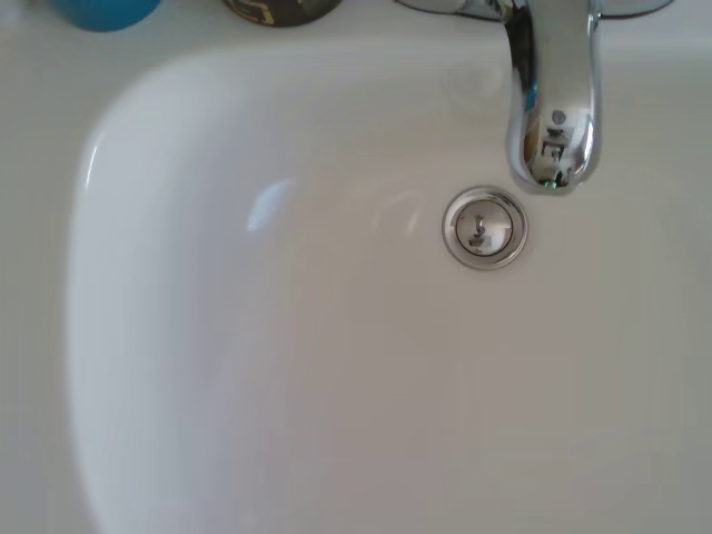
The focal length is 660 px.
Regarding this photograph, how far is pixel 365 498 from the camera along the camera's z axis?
42.0 cm

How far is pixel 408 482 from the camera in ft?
1.382

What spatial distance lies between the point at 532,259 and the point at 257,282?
17.8cm

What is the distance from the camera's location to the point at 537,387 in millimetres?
426

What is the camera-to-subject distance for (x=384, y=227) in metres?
0.434

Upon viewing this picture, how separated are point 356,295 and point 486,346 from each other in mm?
90

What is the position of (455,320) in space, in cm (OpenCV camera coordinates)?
(5.8, 3.2, 43.1)

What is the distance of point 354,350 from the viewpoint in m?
0.430

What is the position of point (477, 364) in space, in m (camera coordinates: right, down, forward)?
(0.072, 0.060, 0.429)

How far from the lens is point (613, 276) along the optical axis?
1.410 ft

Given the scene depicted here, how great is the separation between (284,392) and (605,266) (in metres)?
0.221

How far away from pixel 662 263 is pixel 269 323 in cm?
25.4

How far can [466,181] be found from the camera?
0.436 m

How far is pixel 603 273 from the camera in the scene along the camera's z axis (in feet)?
1.411

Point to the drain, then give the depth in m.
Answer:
[484, 228], 0.433 m
